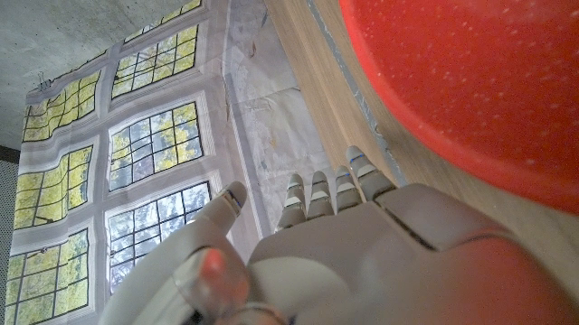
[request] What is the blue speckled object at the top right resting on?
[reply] It's red, not blue, and it's on a wood-look surface.
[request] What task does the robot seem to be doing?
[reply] The robot hand seems to be reaching over a table near a red object, though the exact task isn't clear.
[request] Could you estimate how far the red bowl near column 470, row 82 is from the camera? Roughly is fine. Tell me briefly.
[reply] From the viewpoint of this photo, the red bowl near column 470, row 82 is 7cm away.
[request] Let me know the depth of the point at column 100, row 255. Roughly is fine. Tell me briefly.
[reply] In camera coordinates, the point at column 100, row 255 has a depth of 48cm.
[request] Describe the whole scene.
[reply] A pale robotic hand with its fingers extended reaches over a wood-look surface. A large, red, speckled, rounded object is at the upper right. On the left is a sheet or backdrop showing paned windows with yellow and green foliage behind them.
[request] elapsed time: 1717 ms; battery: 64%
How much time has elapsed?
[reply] The elapsed time is 1717 ms.
